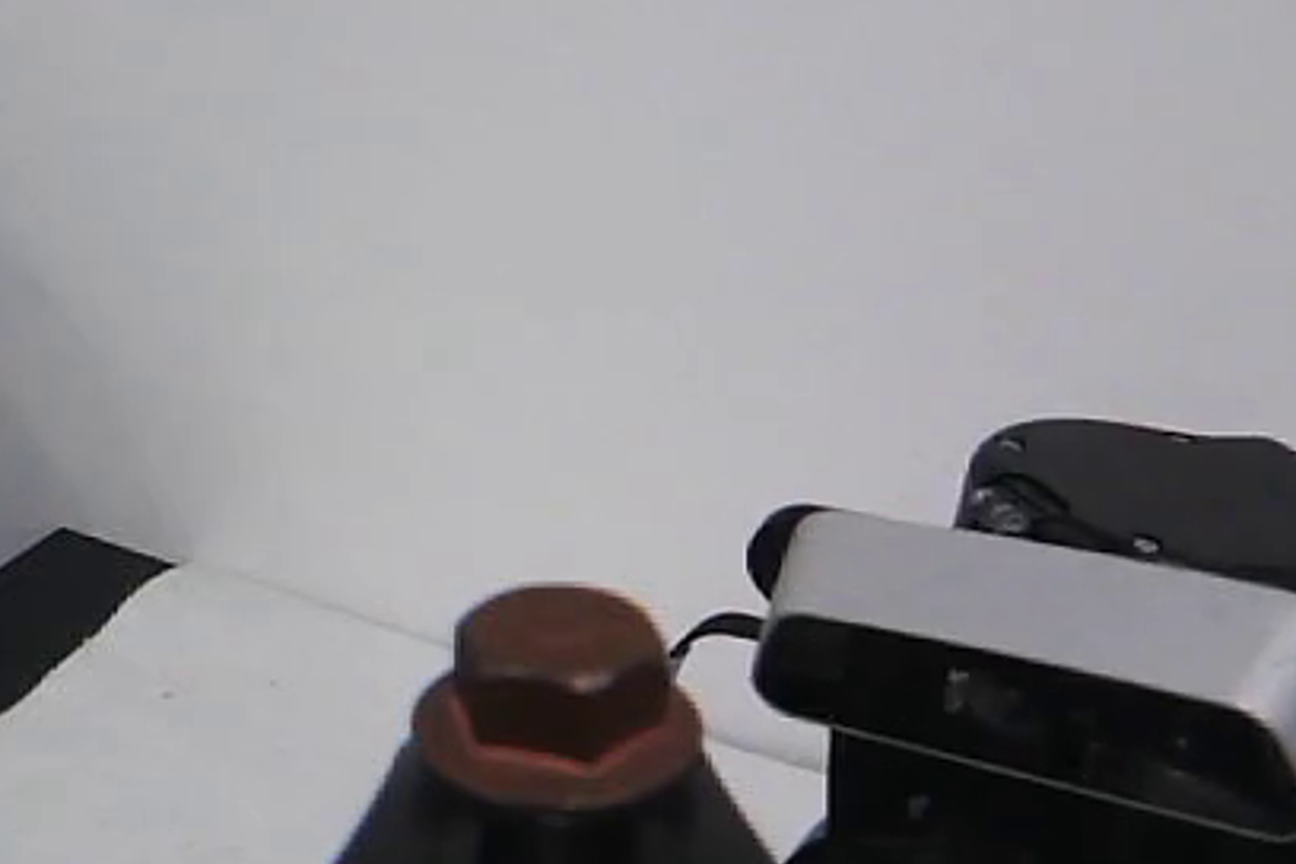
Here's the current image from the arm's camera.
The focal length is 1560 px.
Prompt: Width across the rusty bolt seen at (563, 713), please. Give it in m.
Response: 0.017 metres.

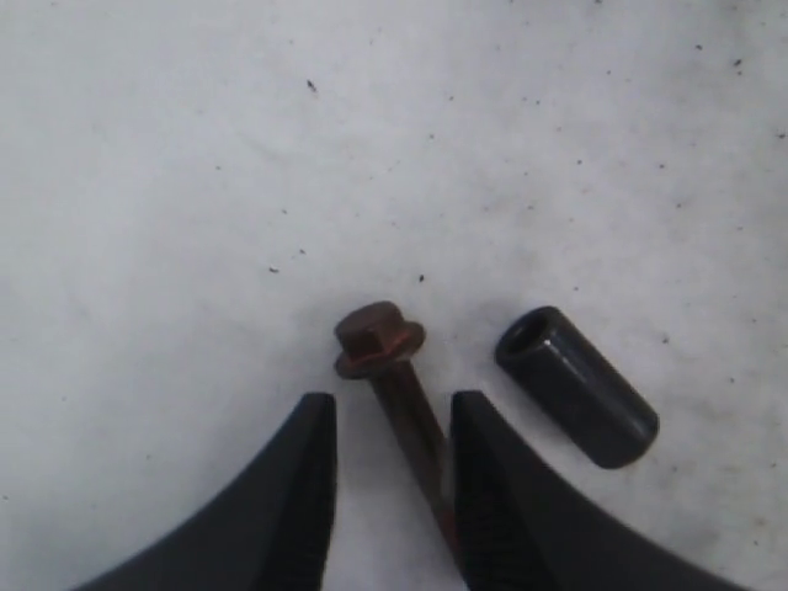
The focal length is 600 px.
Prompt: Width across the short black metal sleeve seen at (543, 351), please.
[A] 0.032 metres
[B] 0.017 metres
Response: B

